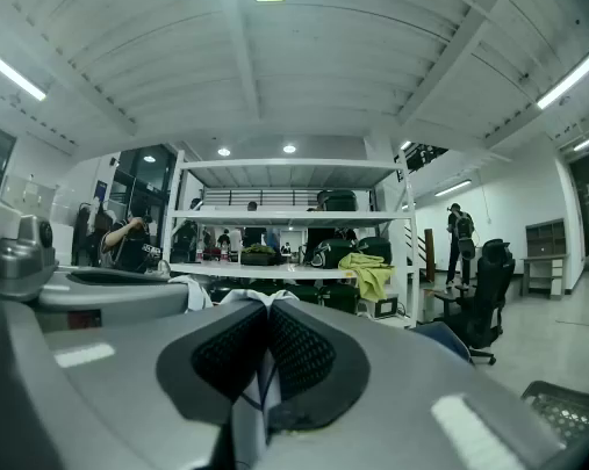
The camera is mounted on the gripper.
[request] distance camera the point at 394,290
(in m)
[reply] 1.37 meters
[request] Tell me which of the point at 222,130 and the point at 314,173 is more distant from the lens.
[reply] the point at 222,130
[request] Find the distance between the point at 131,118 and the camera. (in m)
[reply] 1.51 meters
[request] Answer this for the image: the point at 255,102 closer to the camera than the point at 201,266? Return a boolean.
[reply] false
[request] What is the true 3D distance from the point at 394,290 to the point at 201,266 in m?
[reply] 1.56 meters
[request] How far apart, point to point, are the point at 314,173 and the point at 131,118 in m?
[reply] 2.65 meters
